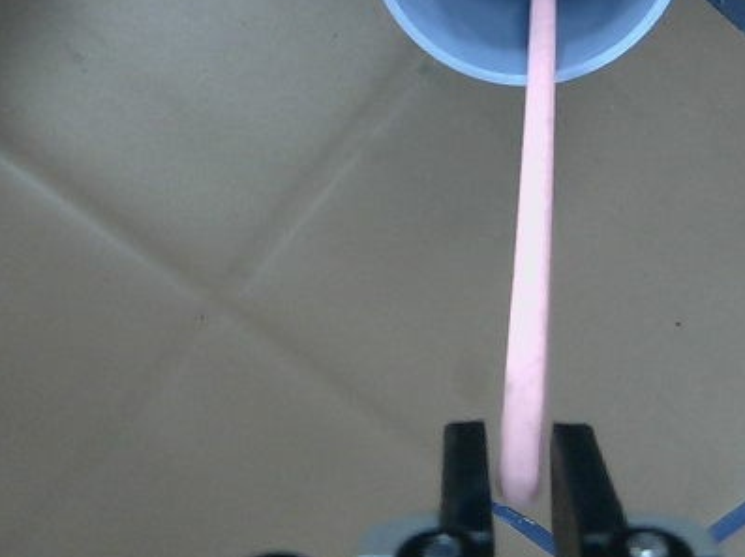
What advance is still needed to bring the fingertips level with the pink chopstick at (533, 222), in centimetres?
2.6 cm

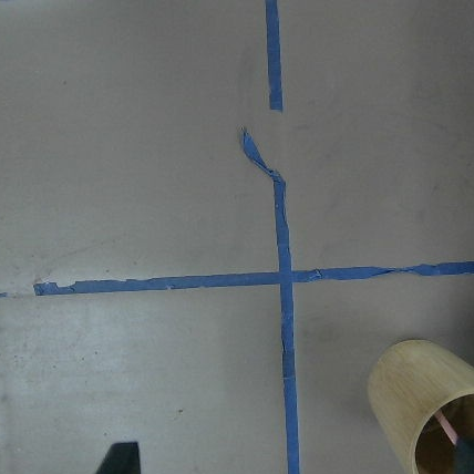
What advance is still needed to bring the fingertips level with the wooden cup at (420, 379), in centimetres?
17.7 cm

